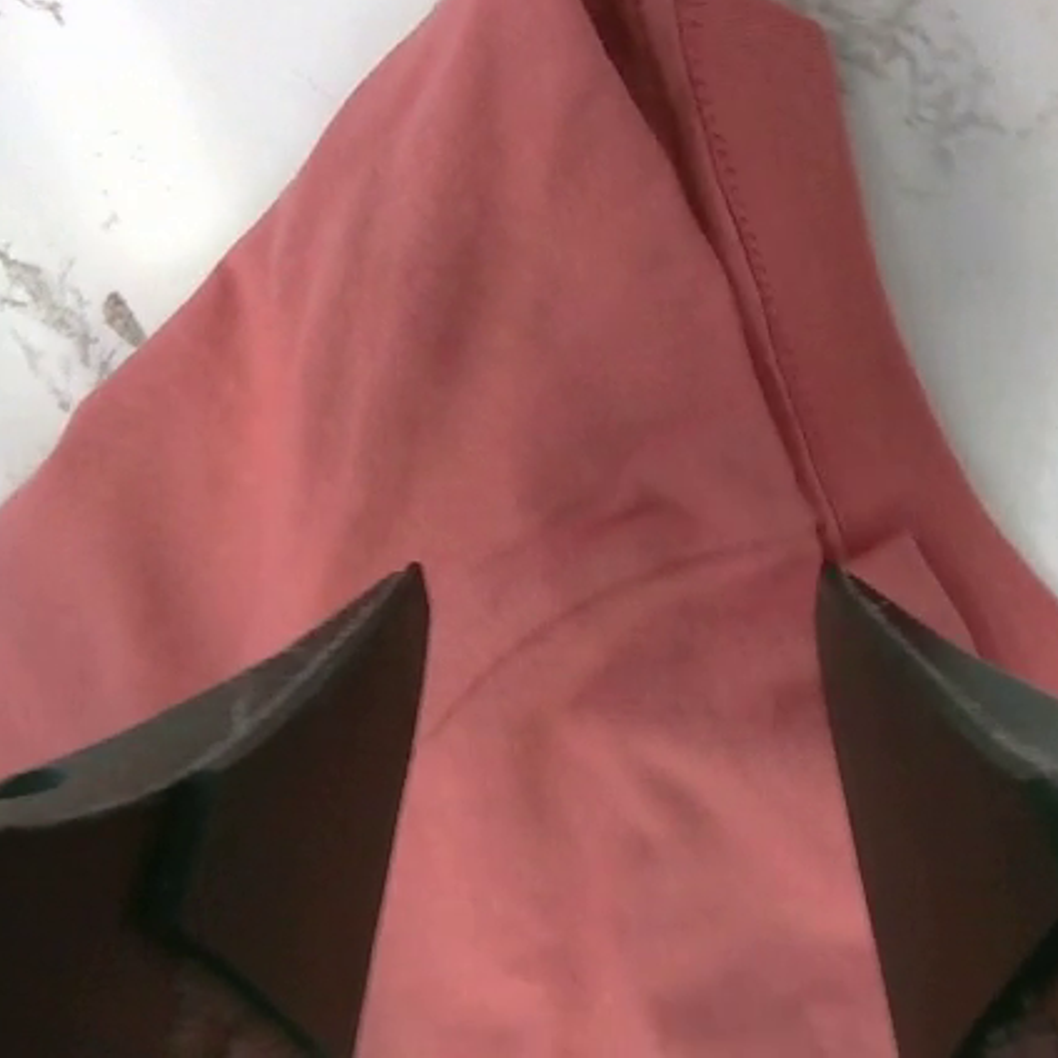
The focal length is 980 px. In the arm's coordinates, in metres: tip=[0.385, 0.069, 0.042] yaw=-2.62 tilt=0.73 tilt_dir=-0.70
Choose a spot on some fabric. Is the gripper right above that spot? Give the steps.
Fabric: pixel (550, 340)
Where the gripper would land: (661, 554)
Offset right in the picture ≈ -0.019 m
Offset up in the picture ≈ 0.037 m
Picture right, in the arm's axes = (cos(yaw), sin(yaw)) = (cos(-2.62), sin(-2.62)) = (-0.867, -0.498)
Picture up, in the arm's axes = (-sin(yaw), cos(yaw)) = (0.498, -0.867)
Move = offset right * picture right + offset up * picture up = -0.019 * (-0.867, -0.498) + 0.037 * (0.498, -0.867) = (0.035, -0.023) m
New position = tip + move = (0.385, 0.069) + (0.035, -0.023) = (0.420, 0.046) m
Distance to move = sqrt(0.035^2 + (-0.023)^2) = 0.042 m
Lined up (within 0.02 m)? 0.042 >= 0.02, so no
